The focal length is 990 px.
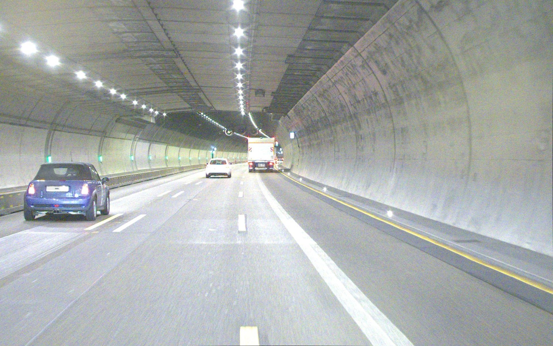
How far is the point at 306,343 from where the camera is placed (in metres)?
8.10

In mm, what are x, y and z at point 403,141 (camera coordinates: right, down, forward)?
(3940, -853, 30250)

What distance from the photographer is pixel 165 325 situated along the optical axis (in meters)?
8.83

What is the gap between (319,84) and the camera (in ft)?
155

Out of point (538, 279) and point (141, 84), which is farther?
point (141, 84)

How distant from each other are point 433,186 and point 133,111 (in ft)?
170

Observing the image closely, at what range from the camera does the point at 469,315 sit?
9.50 m

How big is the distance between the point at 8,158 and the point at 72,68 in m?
7.83

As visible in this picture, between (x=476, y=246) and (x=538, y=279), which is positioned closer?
(x=538, y=279)

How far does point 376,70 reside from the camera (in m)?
30.8

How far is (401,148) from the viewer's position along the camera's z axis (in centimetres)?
3063

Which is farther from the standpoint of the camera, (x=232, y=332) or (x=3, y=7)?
(x=3, y=7)

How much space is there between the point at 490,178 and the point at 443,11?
3418 millimetres

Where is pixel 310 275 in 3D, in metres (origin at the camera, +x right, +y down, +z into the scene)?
(0.46, 1.36, 12.75)

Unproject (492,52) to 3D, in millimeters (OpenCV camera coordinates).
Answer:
(3965, -2123, 17955)

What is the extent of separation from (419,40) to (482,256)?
29.7 ft

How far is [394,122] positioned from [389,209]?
5.29 meters

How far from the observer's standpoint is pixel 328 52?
3358 centimetres

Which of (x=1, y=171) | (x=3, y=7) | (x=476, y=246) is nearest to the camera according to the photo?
(x=476, y=246)

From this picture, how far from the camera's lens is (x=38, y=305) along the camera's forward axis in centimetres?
997

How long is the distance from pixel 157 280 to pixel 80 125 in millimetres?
50768

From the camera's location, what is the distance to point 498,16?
16598 mm

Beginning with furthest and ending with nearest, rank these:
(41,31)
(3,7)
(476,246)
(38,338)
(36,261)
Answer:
(41,31) > (3,7) > (476,246) > (36,261) > (38,338)
